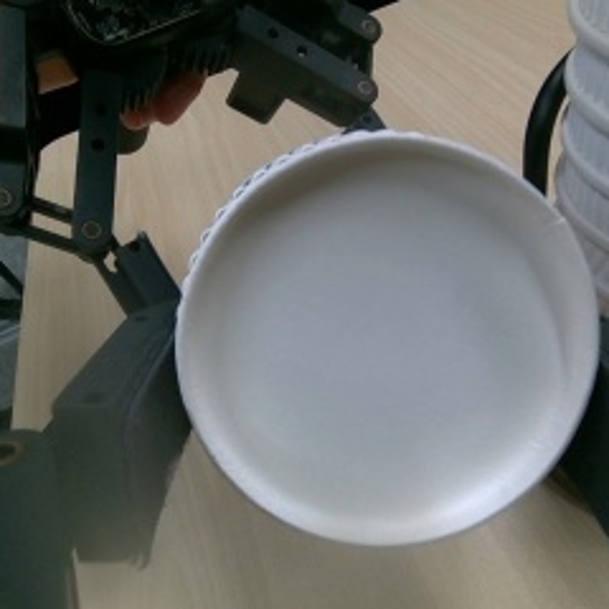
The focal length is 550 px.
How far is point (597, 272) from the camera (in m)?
0.14
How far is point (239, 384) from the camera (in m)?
0.08
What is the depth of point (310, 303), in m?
0.08
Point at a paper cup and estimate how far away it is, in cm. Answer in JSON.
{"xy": [389, 326], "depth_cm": 8.0}
